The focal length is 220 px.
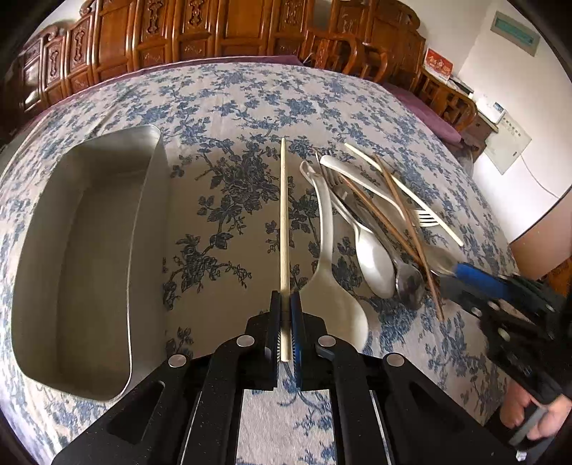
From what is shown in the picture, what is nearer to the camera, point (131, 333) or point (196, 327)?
point (131, 333)

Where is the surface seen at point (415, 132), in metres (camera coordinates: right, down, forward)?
(0.276, -0.238, 0.366)

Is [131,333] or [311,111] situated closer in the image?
[131,333]

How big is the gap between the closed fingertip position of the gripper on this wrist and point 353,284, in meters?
0.066

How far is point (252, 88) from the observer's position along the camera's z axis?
0.321 meters

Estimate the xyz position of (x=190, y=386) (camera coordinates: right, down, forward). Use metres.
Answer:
(-0.033, 0.049, 0.059)

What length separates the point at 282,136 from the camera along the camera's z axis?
0.251m

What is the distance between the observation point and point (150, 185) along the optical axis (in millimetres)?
124

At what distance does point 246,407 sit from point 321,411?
0.051 m

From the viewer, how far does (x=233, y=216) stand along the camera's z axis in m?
0.181

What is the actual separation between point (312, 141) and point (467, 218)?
0.266m

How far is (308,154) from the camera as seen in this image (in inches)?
9.43

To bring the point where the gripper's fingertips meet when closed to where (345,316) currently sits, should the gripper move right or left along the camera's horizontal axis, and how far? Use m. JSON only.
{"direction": "right", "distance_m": 0.041}

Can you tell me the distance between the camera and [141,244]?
10.6 cm

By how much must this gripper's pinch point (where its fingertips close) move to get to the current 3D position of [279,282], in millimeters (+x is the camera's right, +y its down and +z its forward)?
(-5, -6, 28)

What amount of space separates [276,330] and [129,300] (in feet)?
0.231

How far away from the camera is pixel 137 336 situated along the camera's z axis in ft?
0.267

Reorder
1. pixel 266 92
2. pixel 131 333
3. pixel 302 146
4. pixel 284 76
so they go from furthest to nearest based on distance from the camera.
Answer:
1. pixel 284 76
2. pixel 266 92
3. pixel 302 146
4. pixel 131 333

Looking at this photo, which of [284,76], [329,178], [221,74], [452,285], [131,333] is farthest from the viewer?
[284,76]

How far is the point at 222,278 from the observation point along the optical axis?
0.153 metres

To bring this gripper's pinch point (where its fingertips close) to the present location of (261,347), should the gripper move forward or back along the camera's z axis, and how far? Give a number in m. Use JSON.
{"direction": "back", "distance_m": 0.052}

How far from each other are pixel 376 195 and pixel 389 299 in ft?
0.380

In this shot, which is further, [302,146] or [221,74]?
[221,74]

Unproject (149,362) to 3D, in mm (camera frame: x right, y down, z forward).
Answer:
(-72, 63, 87)

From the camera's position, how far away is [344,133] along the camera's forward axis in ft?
0.932

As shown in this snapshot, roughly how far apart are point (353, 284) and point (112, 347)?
0.194 m

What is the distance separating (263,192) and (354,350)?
6.34 inches
